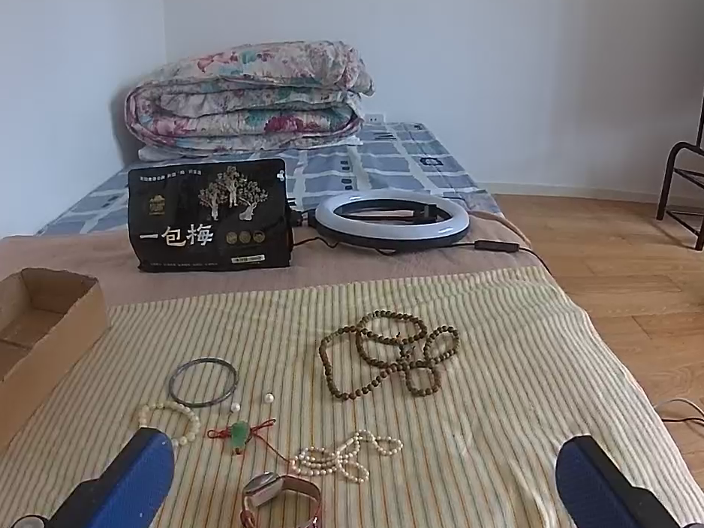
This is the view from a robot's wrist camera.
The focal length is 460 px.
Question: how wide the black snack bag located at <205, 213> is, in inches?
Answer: Roughly 5.9 in.

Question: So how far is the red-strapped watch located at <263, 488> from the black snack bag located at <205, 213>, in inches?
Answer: Roughly 16.5 in.

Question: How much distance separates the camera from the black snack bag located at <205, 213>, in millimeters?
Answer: Roughly 607 mm.

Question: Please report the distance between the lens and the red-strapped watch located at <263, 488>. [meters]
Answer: Roughly 0.306 m.

